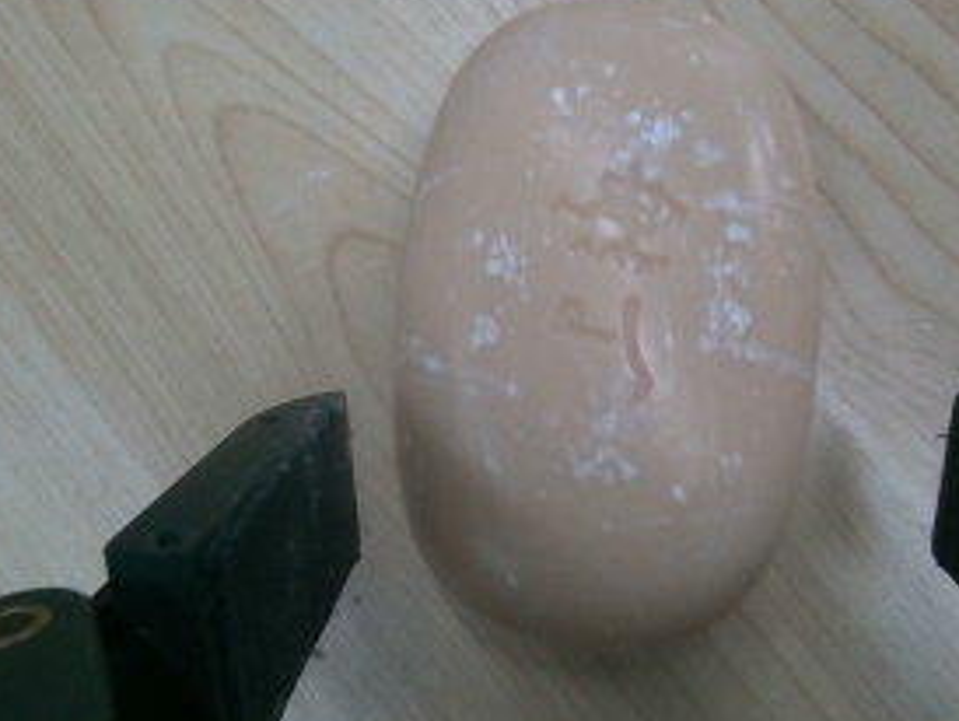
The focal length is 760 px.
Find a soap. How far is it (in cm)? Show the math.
Position in the image: (607, 309)
Edges: (396, 312), (818, 336)
Span in the image = √((818 - 396)² + (336 - 312)²) = 423 px
Actual span ≈ 5.6 cm
Distance = focal length · actual span / span in the image = 760 · 5.6 / 423 = 10.1 cm
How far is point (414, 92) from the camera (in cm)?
12.7
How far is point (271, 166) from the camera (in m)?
0.13
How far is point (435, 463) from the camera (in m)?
0.10
